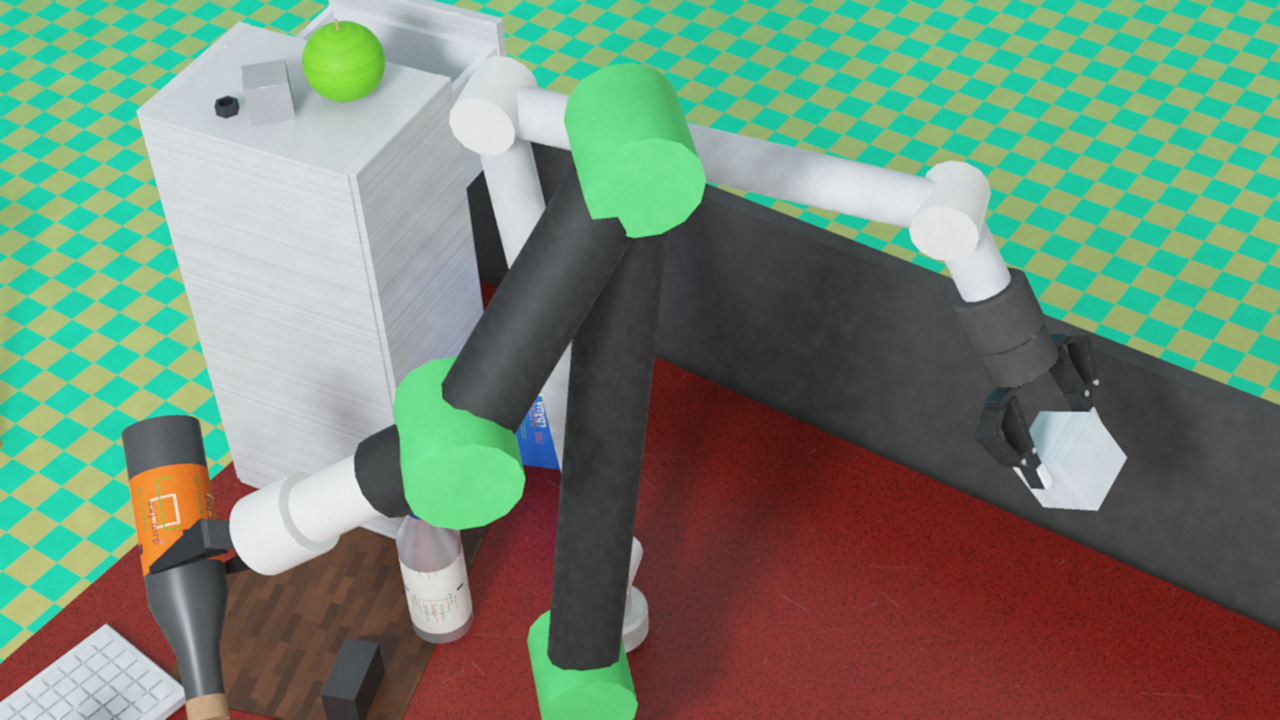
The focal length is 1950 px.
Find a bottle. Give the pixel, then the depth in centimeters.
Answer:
[162,521], 145.7 centimeters

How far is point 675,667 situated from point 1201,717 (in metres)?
0.487

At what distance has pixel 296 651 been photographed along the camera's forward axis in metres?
1.894

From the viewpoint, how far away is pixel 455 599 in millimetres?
1859

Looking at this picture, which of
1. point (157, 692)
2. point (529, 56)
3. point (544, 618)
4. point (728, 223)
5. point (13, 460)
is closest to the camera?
point (544, 618)

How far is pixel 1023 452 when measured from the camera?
152.9 centimetres

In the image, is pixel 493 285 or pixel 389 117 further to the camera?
pixel 493 285

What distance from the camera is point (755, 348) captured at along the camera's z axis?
209.1cm

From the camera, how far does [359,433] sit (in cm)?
190.3

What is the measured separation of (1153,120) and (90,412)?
6.692ft

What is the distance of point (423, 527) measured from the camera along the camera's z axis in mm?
1800

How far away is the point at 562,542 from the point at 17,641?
1.695 m

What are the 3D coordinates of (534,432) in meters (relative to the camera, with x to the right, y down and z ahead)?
(-0.109, 0.075, 2.026)

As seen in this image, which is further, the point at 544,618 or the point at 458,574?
the point at 458,574

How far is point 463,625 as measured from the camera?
6.202 ft

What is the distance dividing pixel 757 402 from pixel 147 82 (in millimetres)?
2295

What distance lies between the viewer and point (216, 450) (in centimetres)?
321.6

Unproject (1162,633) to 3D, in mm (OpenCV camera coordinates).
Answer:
(498, 260, 1859)
